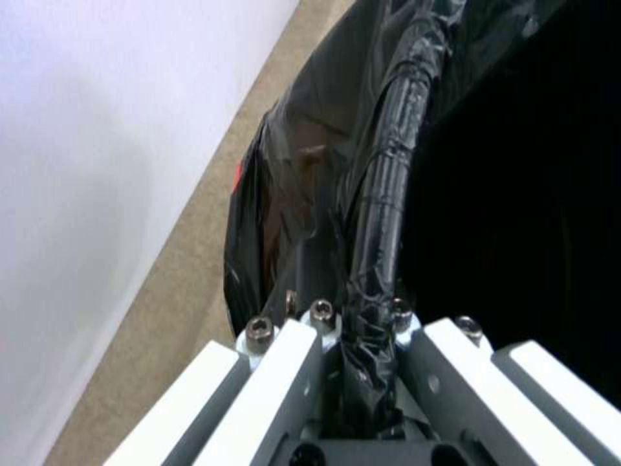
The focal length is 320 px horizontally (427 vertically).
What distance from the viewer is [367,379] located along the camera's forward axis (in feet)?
0.280

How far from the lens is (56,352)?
0.379 metres

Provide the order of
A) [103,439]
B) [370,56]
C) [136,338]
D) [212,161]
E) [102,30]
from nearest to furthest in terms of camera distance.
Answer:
[370,56]
[102,30]
[103,439]
[136,338]
[212,161]

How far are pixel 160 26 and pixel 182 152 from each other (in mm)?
170

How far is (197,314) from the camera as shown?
0.529 metres

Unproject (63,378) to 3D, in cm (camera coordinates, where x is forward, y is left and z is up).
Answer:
(39.9, 31.5, -14.1)

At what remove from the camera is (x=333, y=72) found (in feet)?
0.431

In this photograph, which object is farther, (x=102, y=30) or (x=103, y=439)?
(x=103, y=439)

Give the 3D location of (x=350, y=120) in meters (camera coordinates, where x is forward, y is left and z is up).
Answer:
(0.122, -0.016, 0.032)

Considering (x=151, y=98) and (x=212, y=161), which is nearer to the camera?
(x=151, y=98)

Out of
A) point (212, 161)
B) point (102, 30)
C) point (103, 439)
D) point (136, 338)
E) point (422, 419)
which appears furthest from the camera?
point (212, 161)

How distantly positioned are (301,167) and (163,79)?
41.8cm

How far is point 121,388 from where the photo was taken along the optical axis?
0.457 m

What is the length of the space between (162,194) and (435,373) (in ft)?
1.758

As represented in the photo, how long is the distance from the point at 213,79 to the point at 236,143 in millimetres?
131

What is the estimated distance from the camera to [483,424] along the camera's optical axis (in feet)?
0.211

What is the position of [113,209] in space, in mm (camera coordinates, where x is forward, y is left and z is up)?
(422, 264, 23)

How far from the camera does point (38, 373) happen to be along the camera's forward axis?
358 millimetres

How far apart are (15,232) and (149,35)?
0.784 feet

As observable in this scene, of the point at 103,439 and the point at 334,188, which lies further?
the point at 103,439

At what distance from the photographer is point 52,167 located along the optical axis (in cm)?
32.0

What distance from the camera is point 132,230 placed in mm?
473

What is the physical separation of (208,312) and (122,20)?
1.103ft
